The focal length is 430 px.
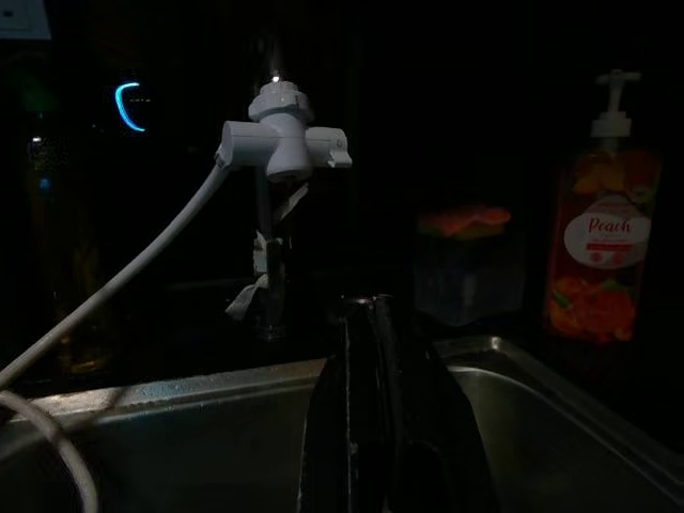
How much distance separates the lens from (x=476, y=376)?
1.529 feet

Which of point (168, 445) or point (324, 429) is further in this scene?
point (168, 445)

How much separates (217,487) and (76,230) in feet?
0.937

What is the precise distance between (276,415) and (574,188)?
1.235 feet

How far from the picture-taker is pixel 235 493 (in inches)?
17.14

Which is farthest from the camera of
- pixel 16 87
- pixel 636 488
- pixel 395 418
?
pixel 16 87

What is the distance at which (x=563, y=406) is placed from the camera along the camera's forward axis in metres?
0.401

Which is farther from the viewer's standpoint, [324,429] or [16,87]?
[16,87]

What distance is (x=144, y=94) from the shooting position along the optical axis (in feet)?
1.458

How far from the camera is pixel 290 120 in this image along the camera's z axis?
0.890 feet

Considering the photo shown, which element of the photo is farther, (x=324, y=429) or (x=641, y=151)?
(x=641, y=151)

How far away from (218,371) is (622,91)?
0.488m

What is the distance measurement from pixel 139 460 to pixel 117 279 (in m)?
0.182

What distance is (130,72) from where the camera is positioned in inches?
17.16

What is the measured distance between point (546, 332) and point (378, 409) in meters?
0.471

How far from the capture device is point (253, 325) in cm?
48.1

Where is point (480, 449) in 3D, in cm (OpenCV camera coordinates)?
(2.2, 3.2, 6.8)

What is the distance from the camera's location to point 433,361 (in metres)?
0.080

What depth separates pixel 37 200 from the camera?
365 mm

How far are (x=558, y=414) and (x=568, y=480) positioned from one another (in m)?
0.056

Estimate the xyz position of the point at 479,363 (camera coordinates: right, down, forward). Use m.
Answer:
(0.153, 0.128, 0.475)

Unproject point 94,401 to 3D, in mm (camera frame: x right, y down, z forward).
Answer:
(-229, 142, 394)

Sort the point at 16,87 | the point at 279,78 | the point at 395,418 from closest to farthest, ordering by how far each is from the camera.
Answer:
1. the point at 395,418
2. the point at 279,78
3. the point at 16,87
